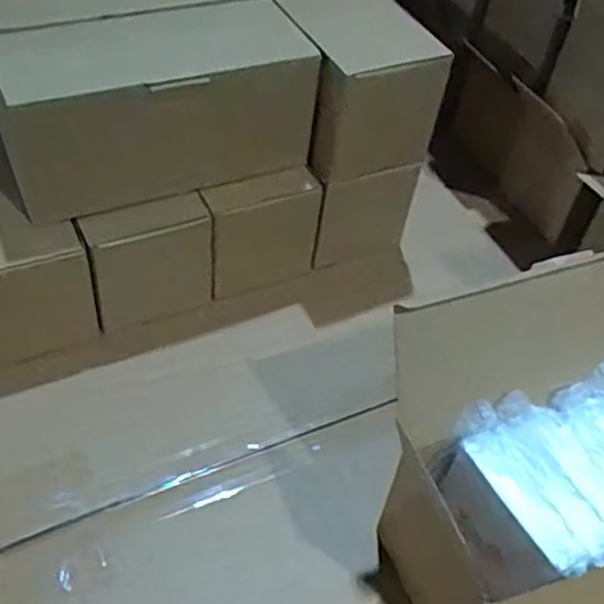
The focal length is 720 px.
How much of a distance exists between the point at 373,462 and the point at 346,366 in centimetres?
8.5

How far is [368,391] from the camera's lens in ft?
1.80

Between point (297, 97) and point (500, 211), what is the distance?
0.27 metres

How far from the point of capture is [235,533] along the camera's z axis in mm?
465

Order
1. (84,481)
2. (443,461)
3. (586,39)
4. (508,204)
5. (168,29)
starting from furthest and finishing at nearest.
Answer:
(508,204) → (586,39) → (168,29) → (84,481) → (443,461)

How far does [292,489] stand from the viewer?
1.613 feet

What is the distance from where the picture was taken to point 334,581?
453 mm

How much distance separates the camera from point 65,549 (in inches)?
17.54

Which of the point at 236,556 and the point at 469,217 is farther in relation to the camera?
the point at 469,217

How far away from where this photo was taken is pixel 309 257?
0.62 m

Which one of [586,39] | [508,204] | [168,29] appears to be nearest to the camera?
[168,29]

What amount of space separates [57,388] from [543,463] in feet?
1.08

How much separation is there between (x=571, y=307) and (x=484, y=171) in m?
0.30

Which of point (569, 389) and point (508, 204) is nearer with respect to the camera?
point (569, 389)

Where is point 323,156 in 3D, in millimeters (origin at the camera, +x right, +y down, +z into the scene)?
(16, -112, 551)

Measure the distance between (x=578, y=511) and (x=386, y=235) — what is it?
292 mm

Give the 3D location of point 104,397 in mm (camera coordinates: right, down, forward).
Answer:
(-140, 68, 513)

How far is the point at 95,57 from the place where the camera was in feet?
1.71

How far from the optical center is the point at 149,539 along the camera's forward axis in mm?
457

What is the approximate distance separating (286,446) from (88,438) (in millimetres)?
135

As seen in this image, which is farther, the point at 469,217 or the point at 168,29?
the point at 469,217

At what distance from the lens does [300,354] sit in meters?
0.57

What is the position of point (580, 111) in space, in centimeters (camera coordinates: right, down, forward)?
(24.9, -17.0, 64.8)
